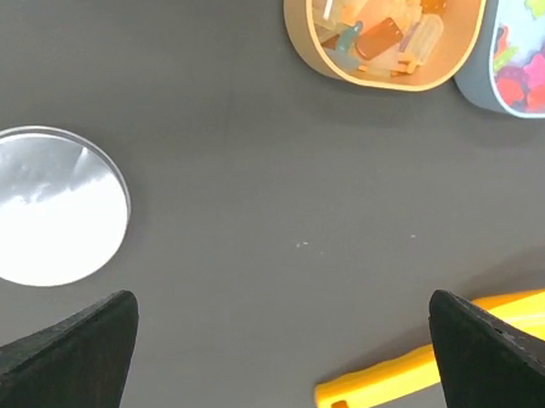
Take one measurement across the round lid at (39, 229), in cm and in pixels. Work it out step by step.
Actual size ~ 8.4 cm
Endpoints: (39, 126), (39, 286)
Apparent size = 286 - 126 = 160 px
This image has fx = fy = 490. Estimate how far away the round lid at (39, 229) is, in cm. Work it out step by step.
Distance from the camera = focal length * actual size / apparent size = 490 * 8.4 / 160 = 25.7 cm
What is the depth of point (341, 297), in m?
0.349
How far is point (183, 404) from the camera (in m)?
0.333
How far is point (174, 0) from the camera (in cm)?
24.5
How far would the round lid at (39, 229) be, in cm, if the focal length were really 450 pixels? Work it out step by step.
Distance from the camera = focal length * actual size / apparent size = 450 * 8.4 / 160 = 23.6 cm
